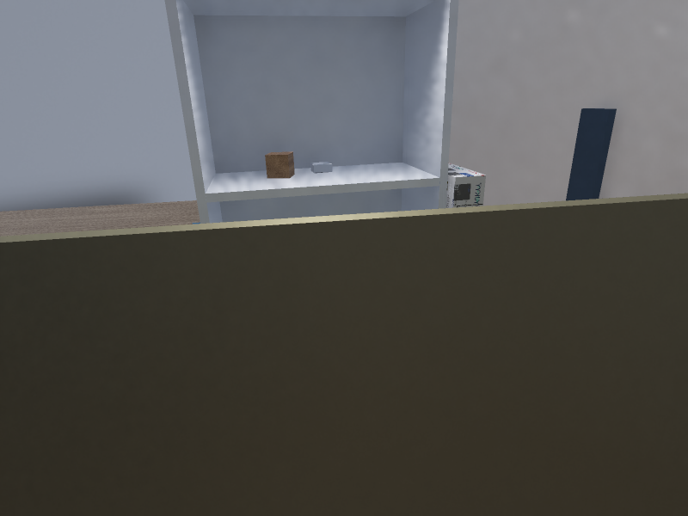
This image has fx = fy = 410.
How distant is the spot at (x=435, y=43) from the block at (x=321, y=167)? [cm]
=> 27.6 cm.
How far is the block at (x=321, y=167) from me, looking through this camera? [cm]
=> 75.8 cm.
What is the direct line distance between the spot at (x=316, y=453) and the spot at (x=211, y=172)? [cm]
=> 50.0 cm.
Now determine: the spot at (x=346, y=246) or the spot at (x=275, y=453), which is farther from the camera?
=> The spot at (x=275, y=453).
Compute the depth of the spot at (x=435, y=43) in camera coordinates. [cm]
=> 65.1 cm.
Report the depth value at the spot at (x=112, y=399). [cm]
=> 41.1 cm.
